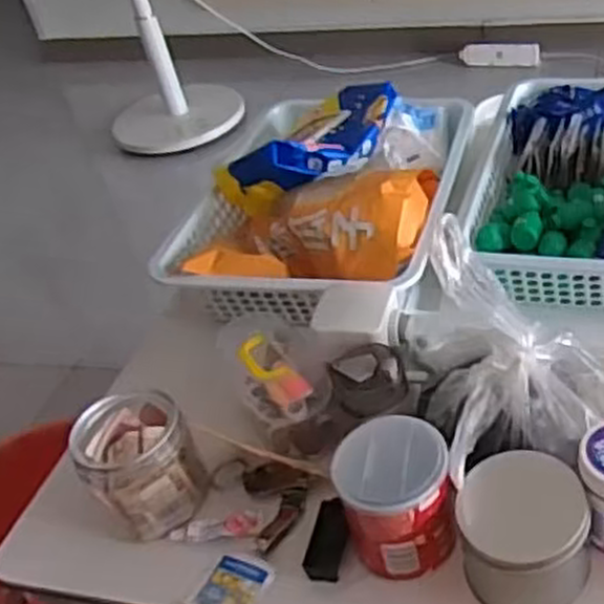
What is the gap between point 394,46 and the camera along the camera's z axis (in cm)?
209.0

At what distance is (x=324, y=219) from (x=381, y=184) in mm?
60

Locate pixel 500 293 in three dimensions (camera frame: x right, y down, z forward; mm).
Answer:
(151, -7, 616)

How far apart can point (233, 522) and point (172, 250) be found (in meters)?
0.277

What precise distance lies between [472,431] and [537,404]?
50 millimetres

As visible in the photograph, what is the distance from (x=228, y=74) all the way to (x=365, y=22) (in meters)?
0.359

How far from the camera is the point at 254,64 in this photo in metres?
2.027

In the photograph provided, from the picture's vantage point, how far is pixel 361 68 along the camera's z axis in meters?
2.066

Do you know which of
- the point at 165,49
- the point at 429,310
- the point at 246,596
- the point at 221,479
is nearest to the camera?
the point at 246,596

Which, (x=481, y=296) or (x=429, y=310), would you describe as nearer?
(x=481, y=296)

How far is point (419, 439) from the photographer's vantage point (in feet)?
1.810

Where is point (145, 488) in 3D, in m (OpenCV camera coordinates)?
(-0.105, 0.129, 0.628)

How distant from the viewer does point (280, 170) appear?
2.581 feet

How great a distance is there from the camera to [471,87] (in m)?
1.811

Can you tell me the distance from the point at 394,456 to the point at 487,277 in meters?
0.162

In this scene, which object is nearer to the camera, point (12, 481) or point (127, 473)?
point (127, 473)

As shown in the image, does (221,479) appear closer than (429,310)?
Yes

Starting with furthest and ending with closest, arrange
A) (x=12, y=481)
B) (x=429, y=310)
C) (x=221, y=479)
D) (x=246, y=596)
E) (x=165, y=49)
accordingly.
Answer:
(x=165, y=49)
(x=12, y=481)
(x=429, y=310)
(x=221, y=479)
(x=246, y=596)

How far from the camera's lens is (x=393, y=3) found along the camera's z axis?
1848 millimetres

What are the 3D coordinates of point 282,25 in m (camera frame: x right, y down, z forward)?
(-0.043, -0.656, 1.958)

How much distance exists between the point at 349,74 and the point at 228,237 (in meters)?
1.325

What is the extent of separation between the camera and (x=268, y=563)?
0.613 metres

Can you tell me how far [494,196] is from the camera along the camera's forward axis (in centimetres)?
79.4
